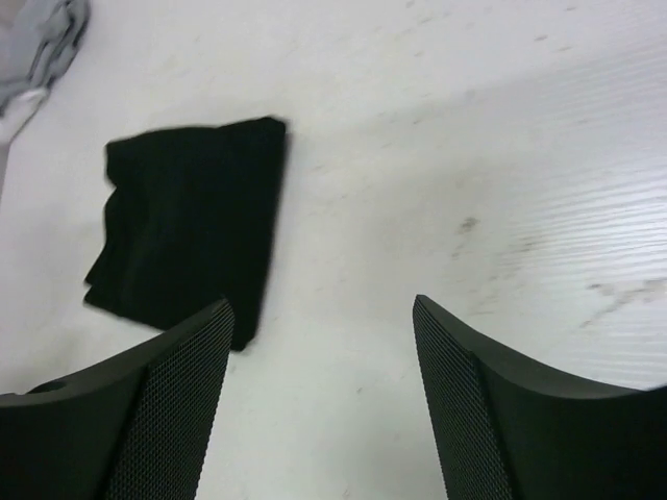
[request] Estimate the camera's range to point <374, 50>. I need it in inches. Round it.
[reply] That's 11 inches.
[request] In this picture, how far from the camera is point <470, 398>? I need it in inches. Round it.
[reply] Point <470, 398> sits about 3 inches away.
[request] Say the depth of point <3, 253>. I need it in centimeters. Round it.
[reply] That's 60 centimeters.
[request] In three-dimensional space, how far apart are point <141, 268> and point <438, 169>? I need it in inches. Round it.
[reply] 10 inches or so.
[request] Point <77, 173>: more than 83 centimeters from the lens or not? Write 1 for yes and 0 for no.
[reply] 0
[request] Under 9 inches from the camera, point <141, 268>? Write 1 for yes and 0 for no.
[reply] 0
